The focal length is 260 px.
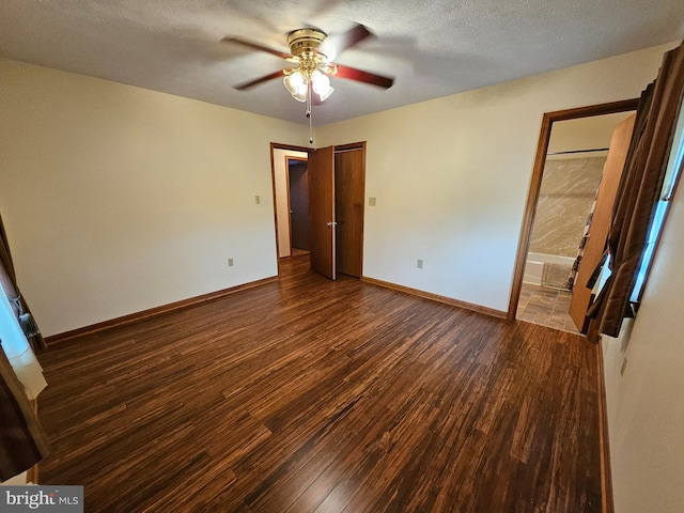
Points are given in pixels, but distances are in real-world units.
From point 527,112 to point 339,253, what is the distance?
9.83ft

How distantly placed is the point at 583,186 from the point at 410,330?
3509mm

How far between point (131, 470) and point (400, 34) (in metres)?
2.86

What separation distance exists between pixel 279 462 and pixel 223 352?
3.80ft

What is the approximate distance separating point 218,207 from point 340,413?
108 inches

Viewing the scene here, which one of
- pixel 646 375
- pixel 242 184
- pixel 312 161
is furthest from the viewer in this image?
pixel 312 161

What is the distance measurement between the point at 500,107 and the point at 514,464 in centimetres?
285

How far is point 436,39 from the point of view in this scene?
66.2 inches

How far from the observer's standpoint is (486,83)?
8.05ft

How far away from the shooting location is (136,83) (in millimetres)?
2402

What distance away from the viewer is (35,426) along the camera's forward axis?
878mm

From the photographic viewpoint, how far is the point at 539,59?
6.44 ft

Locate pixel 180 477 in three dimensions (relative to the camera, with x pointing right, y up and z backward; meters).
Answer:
(-0.78, -1.06, -1.24)

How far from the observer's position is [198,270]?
3.18 metres

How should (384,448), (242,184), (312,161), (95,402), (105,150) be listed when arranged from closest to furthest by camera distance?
(384,448)
(95,402)
(105,150)
(242,184)
(312,161)

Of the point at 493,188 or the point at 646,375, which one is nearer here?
the point at 646,375

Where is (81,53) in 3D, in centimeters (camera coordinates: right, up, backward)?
(-187, 145, -184)

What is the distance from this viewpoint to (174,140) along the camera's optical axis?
2.78m

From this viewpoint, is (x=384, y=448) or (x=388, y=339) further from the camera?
(x=388, y=339)

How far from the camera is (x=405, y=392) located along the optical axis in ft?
5.79

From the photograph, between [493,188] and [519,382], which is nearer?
[519,382]

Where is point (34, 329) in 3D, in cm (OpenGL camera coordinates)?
(-208, -50, -174)

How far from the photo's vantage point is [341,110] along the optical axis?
3244 millimetres
